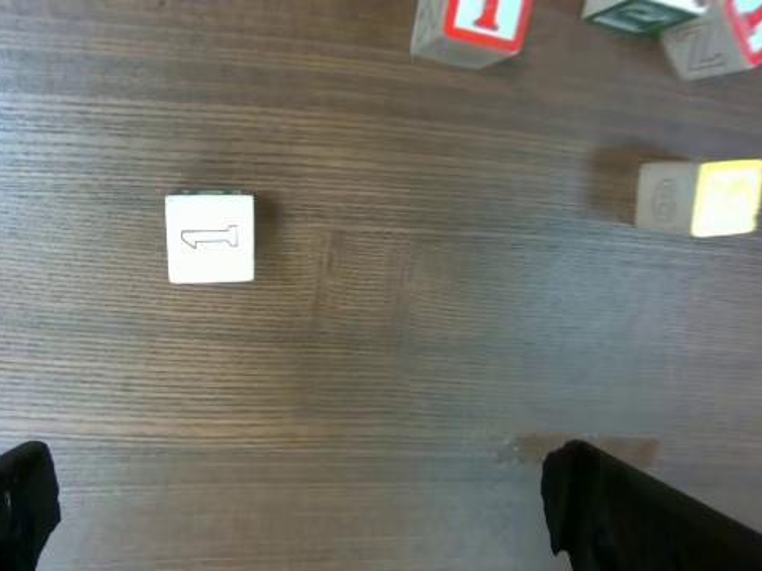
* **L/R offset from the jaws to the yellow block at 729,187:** 16.8 centimeters right.
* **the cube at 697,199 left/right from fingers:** 15.5 centimeters right.
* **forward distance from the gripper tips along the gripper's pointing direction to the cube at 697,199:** 12.7 centimeters.
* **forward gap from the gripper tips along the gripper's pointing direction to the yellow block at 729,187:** 13.0 centimeters.
